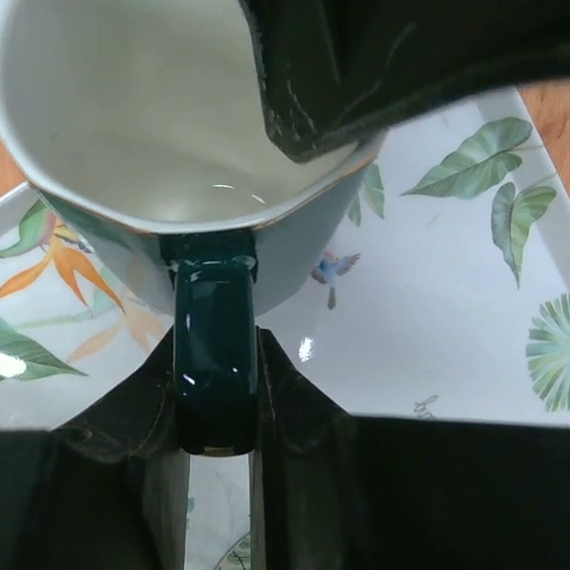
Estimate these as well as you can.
- Would a stick that only spans the distance from the camera to the dark handle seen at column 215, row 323 be long enough to touch the mug from the camera?
- no
- Which is nearer to bumping into the top border of the picture: the dark handle or the mug?
- the mug
- Would the centre of the photo get closer to the mug if the mug were nudged slightly leftward?
- no
- Which side of the frame should the arm head for if it wants to avoid the mug: left or right?
- right
